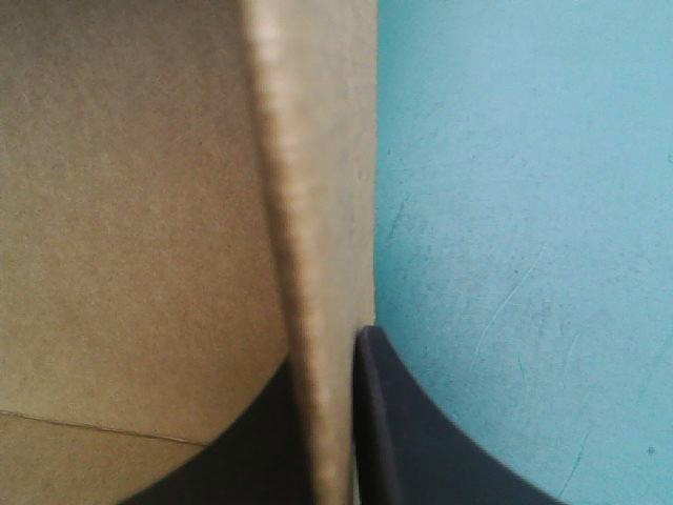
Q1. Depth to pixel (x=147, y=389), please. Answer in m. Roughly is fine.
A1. 0.19 m.

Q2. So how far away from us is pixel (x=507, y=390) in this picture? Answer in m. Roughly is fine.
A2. 0.31 m.

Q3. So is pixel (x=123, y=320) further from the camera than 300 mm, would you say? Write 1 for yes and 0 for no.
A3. 0

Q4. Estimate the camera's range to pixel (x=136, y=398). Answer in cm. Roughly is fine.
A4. 19 cm.

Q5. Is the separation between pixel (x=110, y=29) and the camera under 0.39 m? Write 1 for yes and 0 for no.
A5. 1

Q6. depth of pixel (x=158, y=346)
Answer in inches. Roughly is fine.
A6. 7 in.

